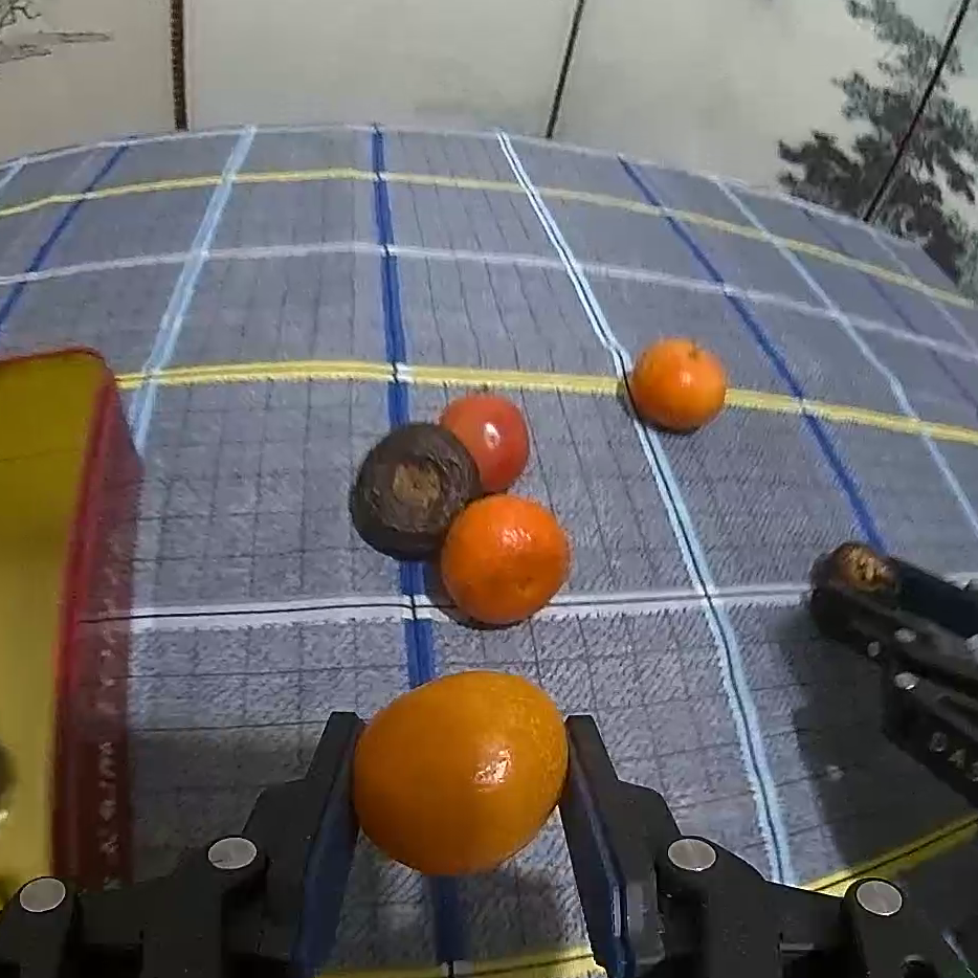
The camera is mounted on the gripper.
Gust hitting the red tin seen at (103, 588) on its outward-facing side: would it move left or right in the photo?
Right.

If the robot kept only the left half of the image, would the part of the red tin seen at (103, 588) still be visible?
Yes.

